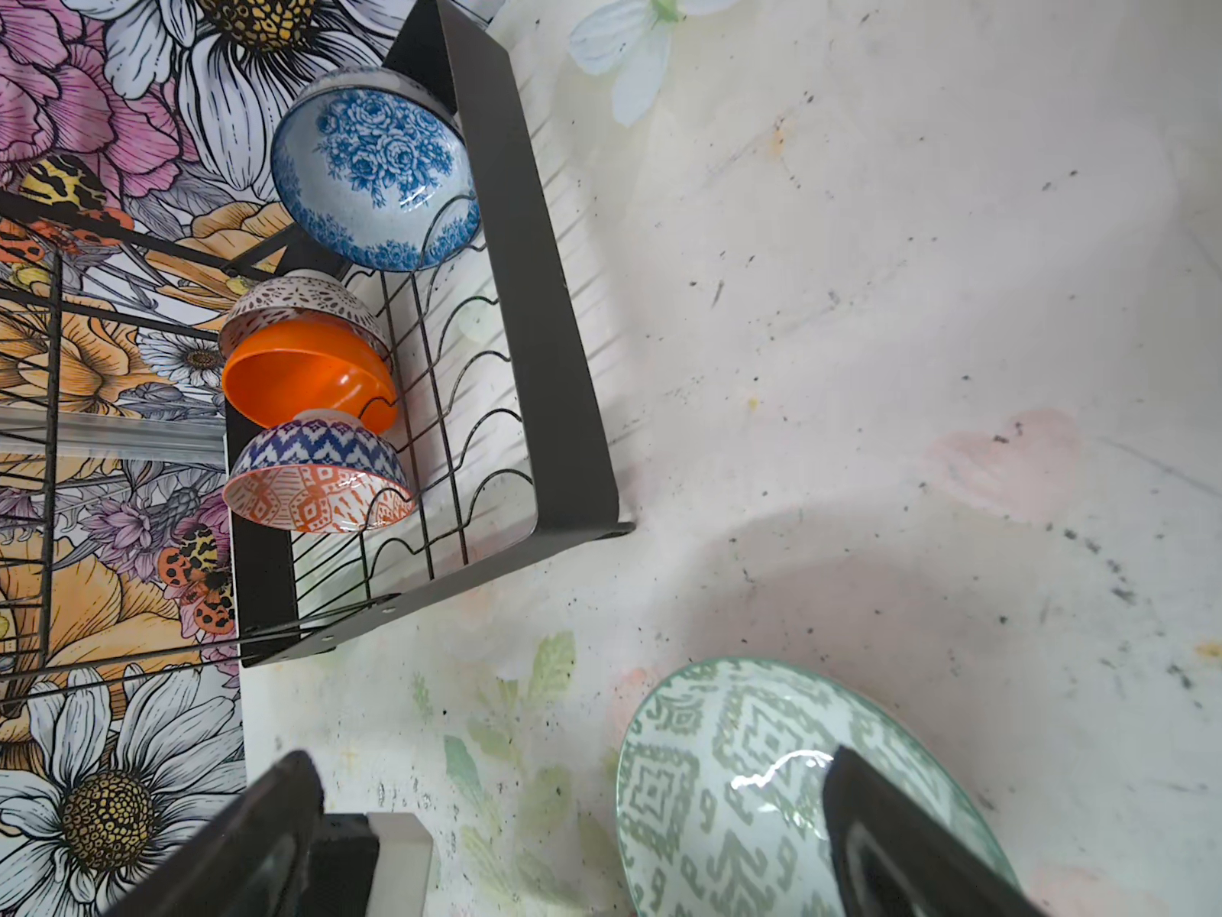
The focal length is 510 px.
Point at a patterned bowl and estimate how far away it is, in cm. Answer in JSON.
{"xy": [371, 163], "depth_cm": 33.5}
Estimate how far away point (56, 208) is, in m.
0.42
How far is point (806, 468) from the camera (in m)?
0.20
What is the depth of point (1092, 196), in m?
0.15
